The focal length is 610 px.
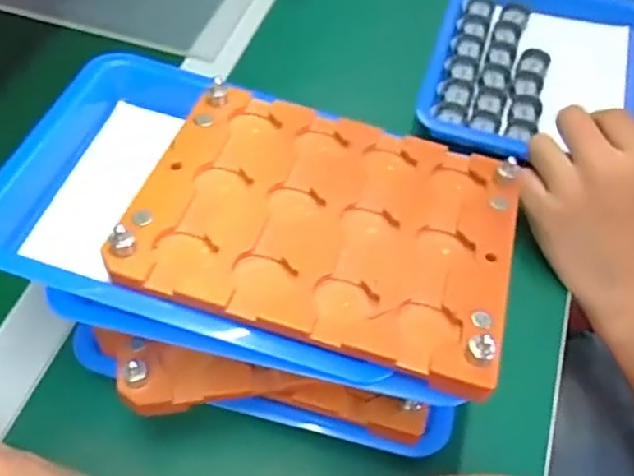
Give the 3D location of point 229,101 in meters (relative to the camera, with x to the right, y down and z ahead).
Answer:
(-0.052, -0.080, 0.369)

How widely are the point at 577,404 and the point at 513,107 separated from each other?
24.0cm

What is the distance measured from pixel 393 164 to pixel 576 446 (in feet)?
0.93

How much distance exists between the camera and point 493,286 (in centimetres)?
30.1

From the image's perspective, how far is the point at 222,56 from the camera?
1.741ft

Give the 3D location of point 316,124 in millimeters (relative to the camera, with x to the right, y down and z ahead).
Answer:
(0, -66, 367)

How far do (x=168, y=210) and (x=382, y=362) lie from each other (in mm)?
130

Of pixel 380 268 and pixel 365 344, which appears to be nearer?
pixel 365 344

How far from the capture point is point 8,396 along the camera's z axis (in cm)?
35.3

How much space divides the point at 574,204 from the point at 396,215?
135mm

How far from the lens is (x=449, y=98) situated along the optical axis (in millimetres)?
508

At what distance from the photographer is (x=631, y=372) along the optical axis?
0.41 m

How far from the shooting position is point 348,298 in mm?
288

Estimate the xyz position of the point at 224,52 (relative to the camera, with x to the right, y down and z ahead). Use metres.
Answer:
(-0.079, -0.157, 0.534)

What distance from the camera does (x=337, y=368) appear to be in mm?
276

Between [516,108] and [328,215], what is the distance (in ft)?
0.83

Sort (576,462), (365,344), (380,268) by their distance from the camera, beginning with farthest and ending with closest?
(576,462) → (380,268) → (365,344)

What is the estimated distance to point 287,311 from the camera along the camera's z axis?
278 mm

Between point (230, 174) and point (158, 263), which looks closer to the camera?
point (158, 263)

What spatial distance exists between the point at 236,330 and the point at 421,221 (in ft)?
0.38

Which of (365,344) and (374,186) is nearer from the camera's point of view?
(365,344)

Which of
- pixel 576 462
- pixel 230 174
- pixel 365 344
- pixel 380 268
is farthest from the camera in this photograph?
pixel 576 462

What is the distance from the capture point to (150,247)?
0.961 feet
